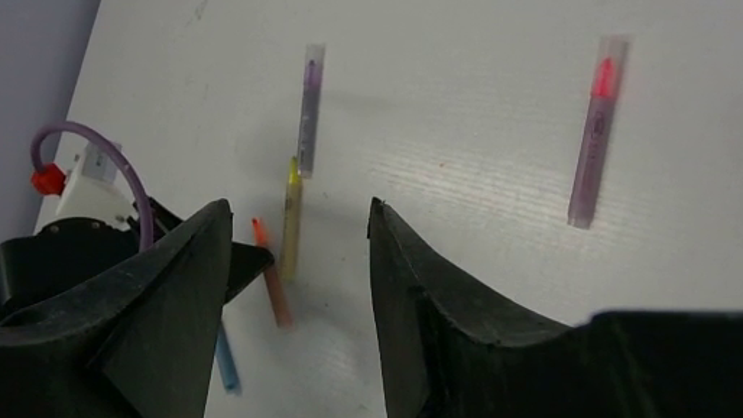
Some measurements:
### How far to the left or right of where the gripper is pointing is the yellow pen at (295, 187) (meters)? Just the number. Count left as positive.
0.016

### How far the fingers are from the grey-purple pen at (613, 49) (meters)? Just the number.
0.293

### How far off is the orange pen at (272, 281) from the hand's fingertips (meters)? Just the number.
0.358

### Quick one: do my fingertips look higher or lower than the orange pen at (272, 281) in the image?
Higher.

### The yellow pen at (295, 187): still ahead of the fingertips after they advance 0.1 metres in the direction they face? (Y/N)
Y.

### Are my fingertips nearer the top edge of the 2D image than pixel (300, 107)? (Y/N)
N.

